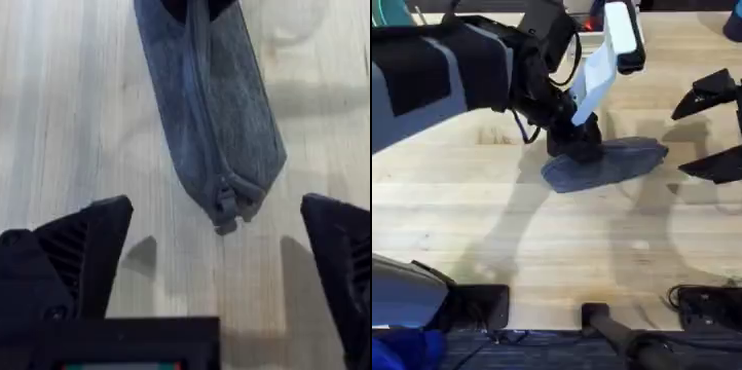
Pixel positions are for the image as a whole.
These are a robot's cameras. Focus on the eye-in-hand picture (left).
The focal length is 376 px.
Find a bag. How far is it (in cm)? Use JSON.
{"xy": [215, 113], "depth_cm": 23.1}
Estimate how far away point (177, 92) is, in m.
0.25
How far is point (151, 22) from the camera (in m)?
0.27
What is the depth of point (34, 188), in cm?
29.6
